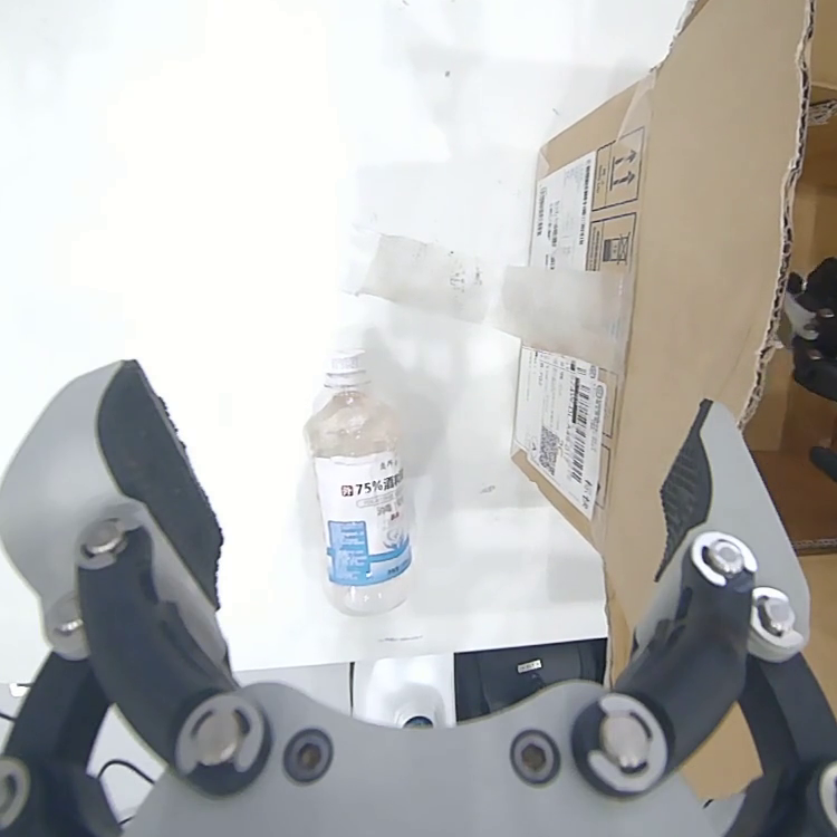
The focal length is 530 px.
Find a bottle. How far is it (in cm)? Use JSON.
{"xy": [354, 430], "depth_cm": 34.8}
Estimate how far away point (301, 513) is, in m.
0.410
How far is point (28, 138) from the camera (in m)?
0.332
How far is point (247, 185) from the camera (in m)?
0.358
